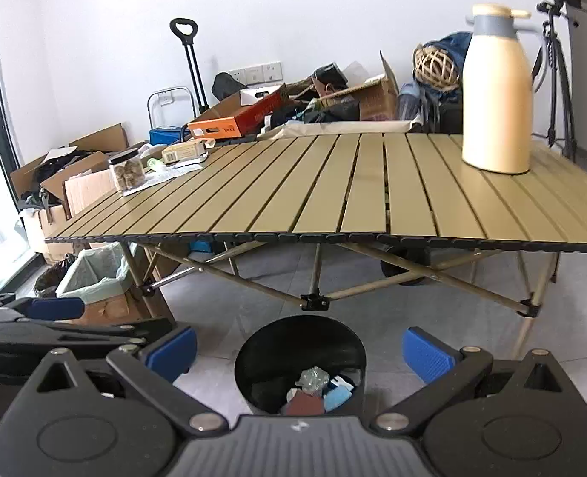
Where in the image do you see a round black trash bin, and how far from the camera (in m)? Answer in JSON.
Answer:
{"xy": [300, 332], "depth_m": 0.595}

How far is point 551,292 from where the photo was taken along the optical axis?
2.666ft

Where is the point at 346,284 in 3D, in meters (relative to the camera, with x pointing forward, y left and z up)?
(1.066, -0.180, -0.157)

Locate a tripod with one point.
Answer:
[559, 75]

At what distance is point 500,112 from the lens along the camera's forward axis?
0.429m

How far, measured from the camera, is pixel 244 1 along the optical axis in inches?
45.05

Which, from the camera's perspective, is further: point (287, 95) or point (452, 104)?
point (287, 95)

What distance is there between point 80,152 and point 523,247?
6.810ft

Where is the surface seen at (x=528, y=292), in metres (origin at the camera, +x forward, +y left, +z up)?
(0.453, -0.427, -0.092)

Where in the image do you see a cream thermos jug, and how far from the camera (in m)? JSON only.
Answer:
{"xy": [498, 92], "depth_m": 0.414}

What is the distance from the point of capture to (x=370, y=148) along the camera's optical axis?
2.261ft

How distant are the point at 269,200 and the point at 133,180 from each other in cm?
44.0

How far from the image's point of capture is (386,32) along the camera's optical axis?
3.606 feet

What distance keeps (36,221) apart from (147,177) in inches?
46.68

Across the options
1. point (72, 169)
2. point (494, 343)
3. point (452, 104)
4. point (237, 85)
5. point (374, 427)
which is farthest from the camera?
point (72, 169)

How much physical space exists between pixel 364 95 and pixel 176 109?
3.439 ft

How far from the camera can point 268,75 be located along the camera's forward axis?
4.367ft

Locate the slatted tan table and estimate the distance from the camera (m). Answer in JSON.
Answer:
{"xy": [364, 189], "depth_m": 0.482}

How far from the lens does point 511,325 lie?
75.8cm

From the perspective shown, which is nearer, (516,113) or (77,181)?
(516,113)

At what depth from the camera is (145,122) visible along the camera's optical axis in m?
1.572
